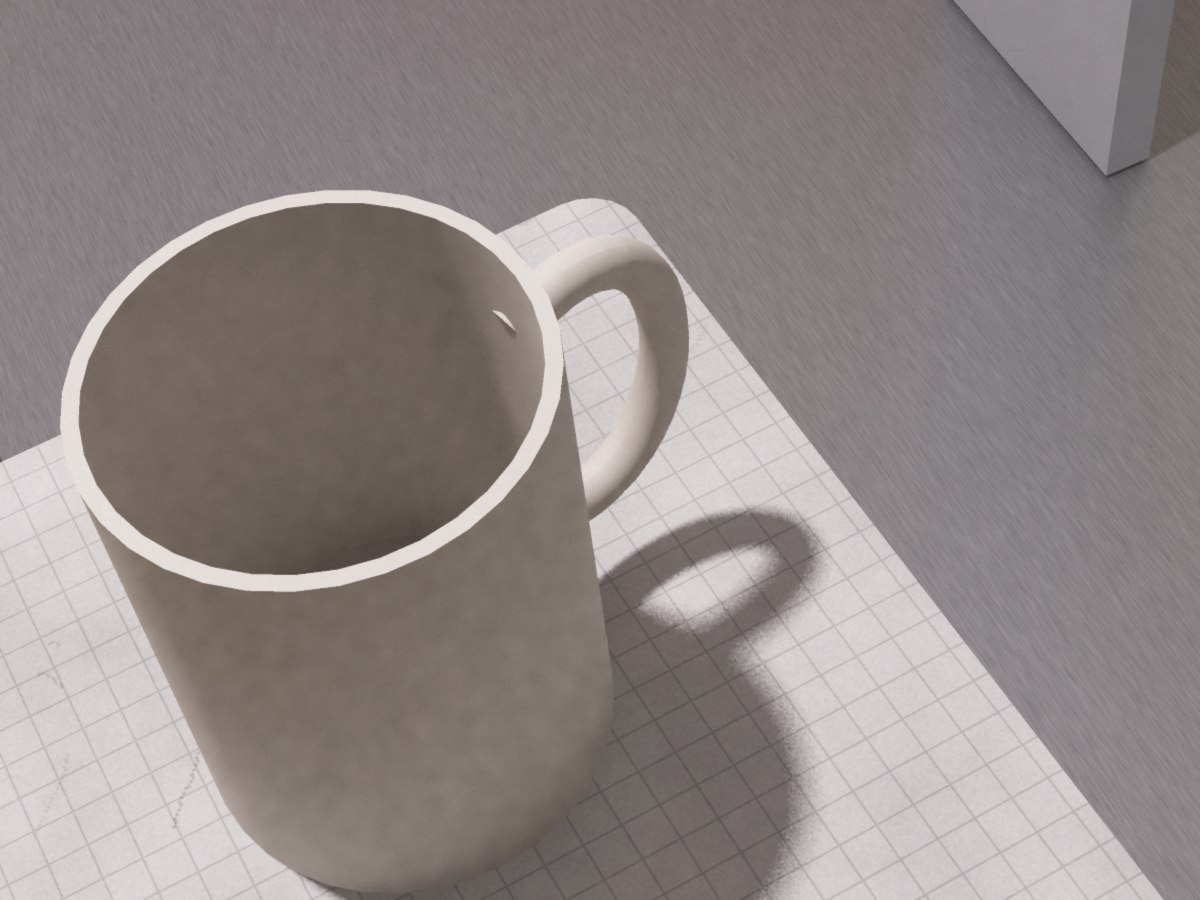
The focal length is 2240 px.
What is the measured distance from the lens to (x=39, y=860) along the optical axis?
0.441 m

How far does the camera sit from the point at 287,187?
1.830 meters

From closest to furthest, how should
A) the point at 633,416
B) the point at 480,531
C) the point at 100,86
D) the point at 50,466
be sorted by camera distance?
the point at 480,531, the point at 633,416, the point at 50,466, the point at 100,86

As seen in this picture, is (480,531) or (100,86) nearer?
(480,531)

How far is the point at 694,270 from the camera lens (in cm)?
174.2

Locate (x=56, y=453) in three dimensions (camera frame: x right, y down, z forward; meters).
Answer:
(-0.121, 0.001, 0.500)

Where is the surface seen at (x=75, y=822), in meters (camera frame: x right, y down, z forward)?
(-0.104, 0.074, 0.445)

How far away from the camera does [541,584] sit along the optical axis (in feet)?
1.240

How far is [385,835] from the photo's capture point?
411mm

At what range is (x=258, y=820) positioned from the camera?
424mm

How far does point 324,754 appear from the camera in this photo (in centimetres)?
38.6

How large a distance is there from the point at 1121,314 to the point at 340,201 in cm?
136.4

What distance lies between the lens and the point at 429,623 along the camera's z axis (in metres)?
0.360

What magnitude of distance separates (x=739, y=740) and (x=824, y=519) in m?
0.055

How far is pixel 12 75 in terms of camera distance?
1.935 m

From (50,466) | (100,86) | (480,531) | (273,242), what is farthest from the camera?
(100,86)

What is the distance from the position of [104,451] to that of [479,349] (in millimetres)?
71

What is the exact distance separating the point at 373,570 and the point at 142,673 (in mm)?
137

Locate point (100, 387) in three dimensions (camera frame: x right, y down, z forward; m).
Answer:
(-0.085, -0.011, 0.380)

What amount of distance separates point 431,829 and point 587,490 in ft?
0.251

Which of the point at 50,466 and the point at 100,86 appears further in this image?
the point at 100,86

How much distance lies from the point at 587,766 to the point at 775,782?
3.7 centimetres
